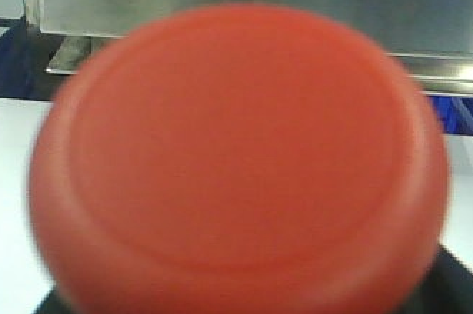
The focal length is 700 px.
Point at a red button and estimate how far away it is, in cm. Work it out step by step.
Position in the image: (240, 176)
Endpoints: (30, 186), (446, 186)
Span in the image = 446 - 30 = 416 px
Physical span ≈ 4.3 cm
Depth = focal length · physical span / span in the image = 700 · 4.3 / 416 = 7.2 cm
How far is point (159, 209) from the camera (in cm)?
7.1
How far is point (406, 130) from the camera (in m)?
0.076
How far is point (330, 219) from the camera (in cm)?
7.0
